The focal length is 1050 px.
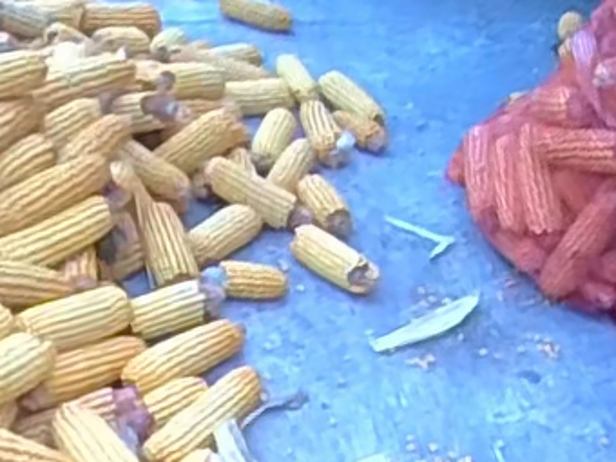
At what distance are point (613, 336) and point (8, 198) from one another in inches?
28.46

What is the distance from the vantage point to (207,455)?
101.2 cm

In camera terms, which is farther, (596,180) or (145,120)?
(145,120)

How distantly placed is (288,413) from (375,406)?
0.10m

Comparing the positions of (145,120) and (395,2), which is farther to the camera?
(395,2)

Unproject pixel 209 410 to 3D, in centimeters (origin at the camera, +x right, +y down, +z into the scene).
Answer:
(-10.2, 18.5, 107.6)

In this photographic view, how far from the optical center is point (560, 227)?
49.25 inches

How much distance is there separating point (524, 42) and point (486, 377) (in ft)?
2.66

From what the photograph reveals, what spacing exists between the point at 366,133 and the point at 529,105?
0.29m

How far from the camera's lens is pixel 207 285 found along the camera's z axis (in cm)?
123.1

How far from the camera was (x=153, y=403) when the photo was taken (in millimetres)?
1083

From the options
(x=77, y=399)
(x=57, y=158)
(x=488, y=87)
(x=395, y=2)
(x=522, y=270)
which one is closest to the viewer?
(x=77, y=399)

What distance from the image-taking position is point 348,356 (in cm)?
120.6

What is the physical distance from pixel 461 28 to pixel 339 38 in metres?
0.23

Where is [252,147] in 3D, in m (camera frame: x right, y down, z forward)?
(-0.078, -0.117, 1.480)

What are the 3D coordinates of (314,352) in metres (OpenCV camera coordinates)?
(0.007, 0.141, 1.208)

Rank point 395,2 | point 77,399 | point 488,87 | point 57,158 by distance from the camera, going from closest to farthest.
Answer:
1. point 77,399
2. point 57,158
3. point 488,87
4. point 395,2

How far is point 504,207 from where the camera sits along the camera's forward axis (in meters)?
1.30

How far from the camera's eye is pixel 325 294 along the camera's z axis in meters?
1.28

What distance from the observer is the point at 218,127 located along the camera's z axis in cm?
138.1

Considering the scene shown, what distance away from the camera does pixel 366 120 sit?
60.52 inches

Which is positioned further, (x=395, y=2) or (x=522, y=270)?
(x=395, y=2)

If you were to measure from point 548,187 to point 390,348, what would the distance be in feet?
0.91
